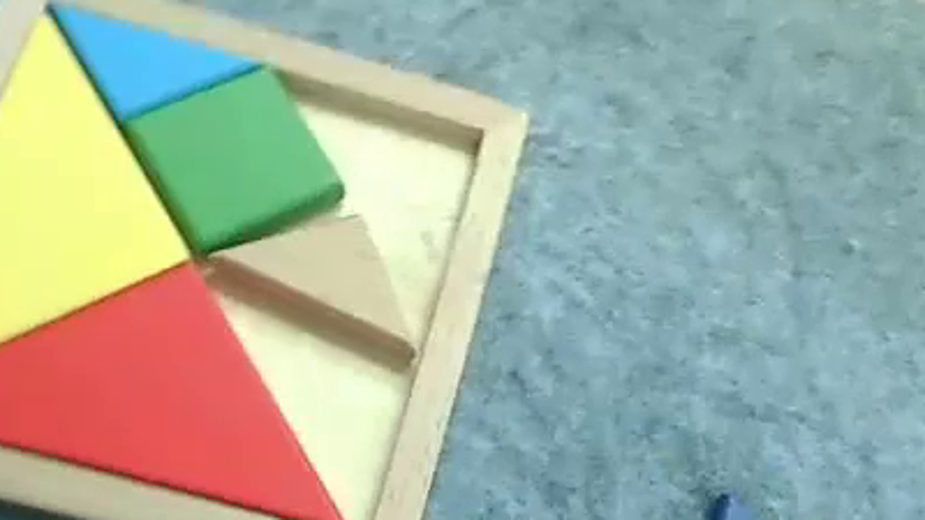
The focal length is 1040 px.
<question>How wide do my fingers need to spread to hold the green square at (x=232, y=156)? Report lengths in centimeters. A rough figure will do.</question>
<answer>3</answer>
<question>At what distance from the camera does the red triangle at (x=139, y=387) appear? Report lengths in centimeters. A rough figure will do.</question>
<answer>21</answer>
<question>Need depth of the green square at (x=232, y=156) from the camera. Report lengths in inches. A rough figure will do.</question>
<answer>9</answer>
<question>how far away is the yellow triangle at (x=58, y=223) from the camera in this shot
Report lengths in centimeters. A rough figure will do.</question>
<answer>22</answer>
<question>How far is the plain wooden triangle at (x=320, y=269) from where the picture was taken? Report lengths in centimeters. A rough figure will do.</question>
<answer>23</answer>
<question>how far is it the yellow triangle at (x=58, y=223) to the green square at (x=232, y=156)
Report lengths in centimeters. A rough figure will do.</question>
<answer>4</answer>
